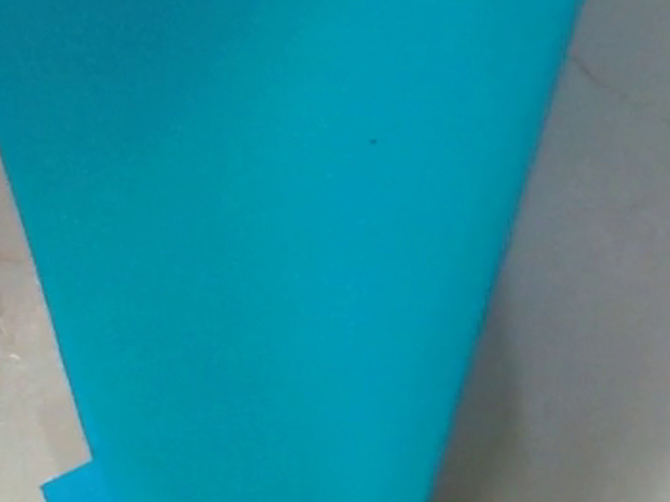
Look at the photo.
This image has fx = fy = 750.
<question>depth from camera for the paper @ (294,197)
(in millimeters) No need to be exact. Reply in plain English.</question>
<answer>Somewhere near 102 millimeters.</answer>
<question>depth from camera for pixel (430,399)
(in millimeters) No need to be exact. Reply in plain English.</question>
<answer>Somewhere near 95 millimeters.</answer>
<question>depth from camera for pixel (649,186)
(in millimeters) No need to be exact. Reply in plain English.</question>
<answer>Somewhere near 94 millimeters.</answer>
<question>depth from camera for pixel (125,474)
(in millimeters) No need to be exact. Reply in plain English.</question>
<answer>Somewhere near 102 millimeters.</answer>
